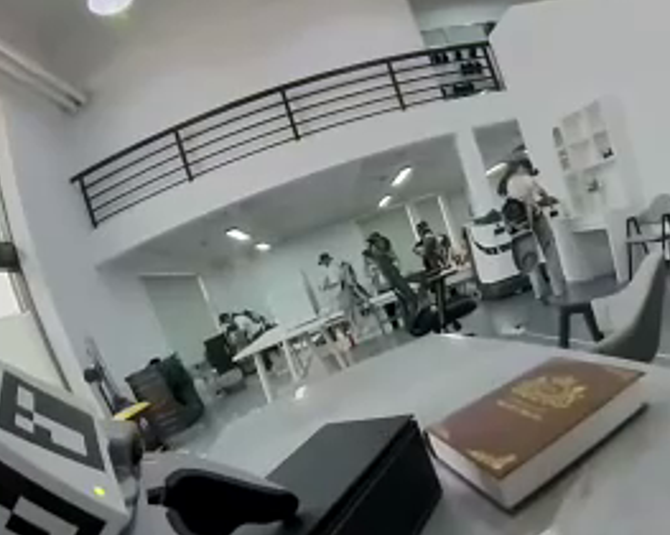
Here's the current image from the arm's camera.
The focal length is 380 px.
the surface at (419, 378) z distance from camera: 29.0 inches.
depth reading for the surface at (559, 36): 148.5 inches.
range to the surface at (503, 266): 179.4 inches.
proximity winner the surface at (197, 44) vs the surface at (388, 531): The surface at (388, 531).
